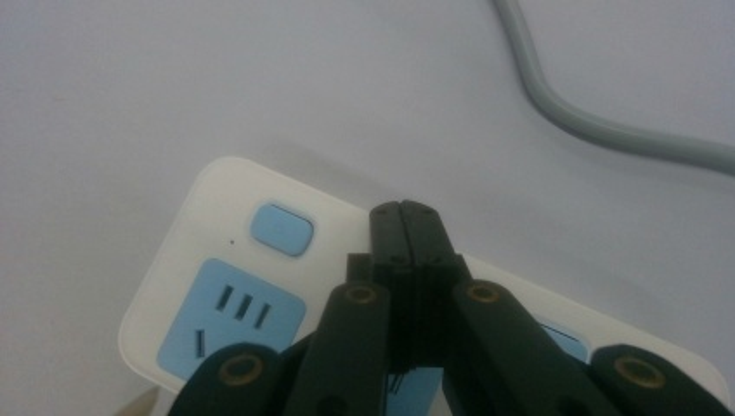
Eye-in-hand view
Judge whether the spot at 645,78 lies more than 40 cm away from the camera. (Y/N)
N
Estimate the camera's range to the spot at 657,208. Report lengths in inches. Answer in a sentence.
Measured from the camera, the spot at 657,208 is 5.5 in away.
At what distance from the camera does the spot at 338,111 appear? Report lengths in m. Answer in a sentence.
Seen from the camera, the spot at 338,111 lies at a depth of 0.149 m.
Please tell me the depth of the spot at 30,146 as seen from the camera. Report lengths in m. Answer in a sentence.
The spot at 30,146 sits 0.151 m from the camera.
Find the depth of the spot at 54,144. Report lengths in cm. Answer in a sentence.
The depth of the spot at 54,144 is 15.1 cm.
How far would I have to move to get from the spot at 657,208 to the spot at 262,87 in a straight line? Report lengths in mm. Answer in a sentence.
Measured point to point, the spot at 657,208 and the spot at 262,87 are 159 mm apart.
